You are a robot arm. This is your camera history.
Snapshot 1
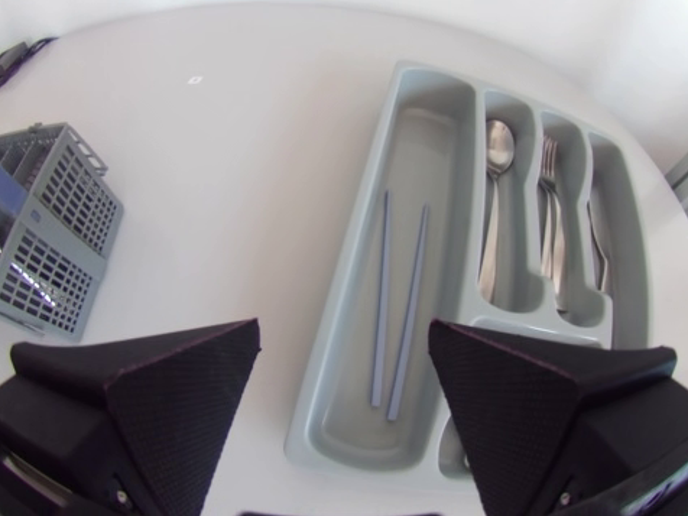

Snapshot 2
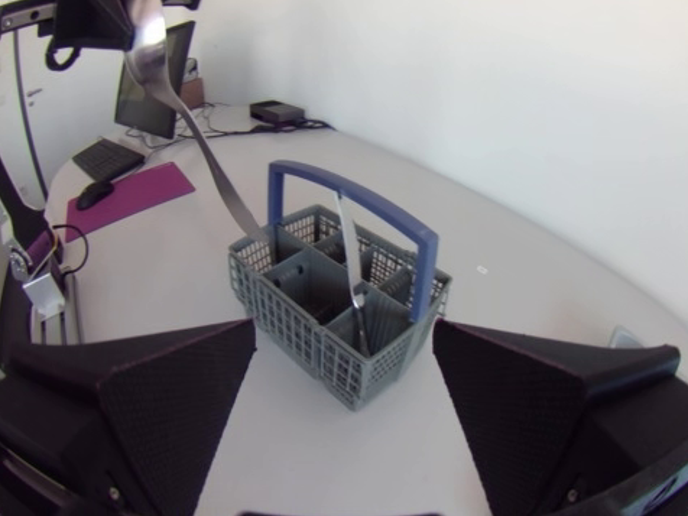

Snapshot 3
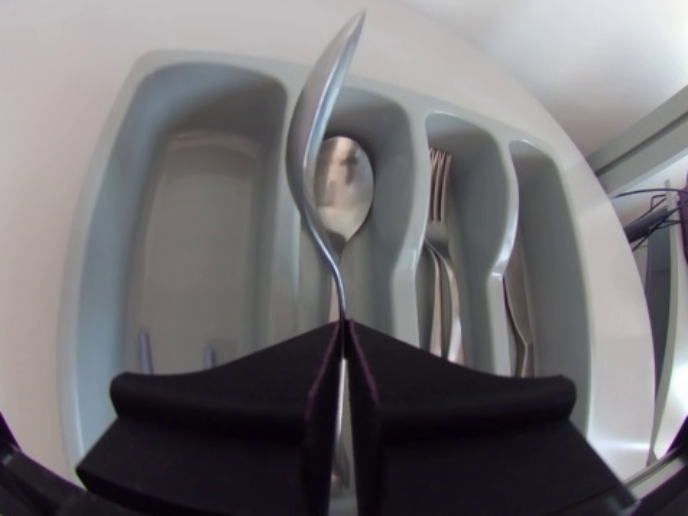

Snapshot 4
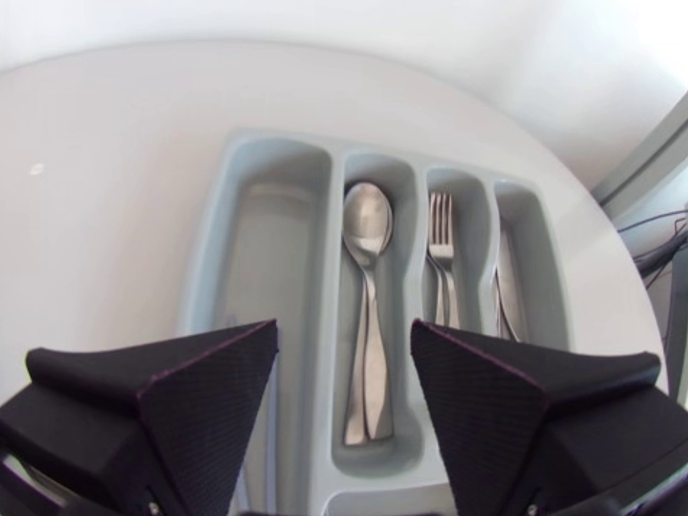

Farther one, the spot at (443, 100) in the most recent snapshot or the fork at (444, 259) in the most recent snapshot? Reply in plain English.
The spot at (443, 100) in the most recent snapshot, it's more distant.
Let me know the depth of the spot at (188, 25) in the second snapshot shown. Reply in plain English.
The spot at (188, 25) in the second snapshot shown sits about 28.3 in away.
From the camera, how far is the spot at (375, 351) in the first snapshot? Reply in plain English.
Approximately 9.0 in.
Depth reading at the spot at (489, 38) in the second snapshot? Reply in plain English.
Close to 22.7 in.
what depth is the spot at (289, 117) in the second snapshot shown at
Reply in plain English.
It's roughly 43.7 in from the lens.
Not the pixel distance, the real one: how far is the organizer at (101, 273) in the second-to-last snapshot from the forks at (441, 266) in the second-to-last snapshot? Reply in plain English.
About 7.1 in.
